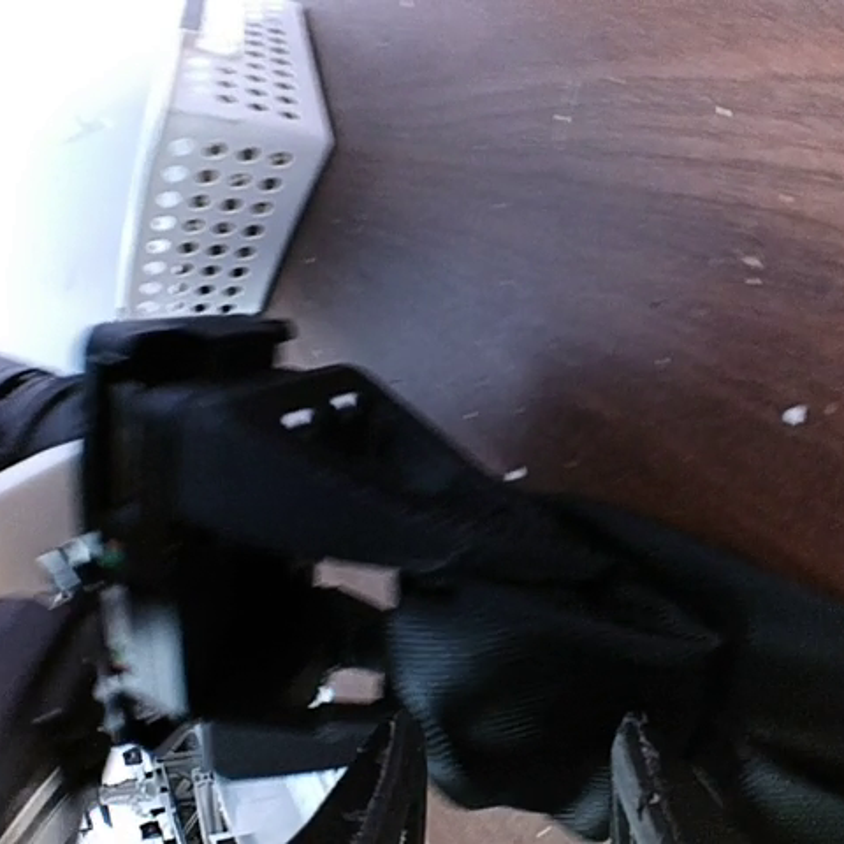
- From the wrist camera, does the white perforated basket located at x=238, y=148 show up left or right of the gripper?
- Looks like left.
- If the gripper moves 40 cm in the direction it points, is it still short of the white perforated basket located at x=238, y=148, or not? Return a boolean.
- False
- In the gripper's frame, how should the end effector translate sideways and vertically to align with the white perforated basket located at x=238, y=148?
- It's 12.0 cm to the left and 10.5 cm up in the gripper's frame.
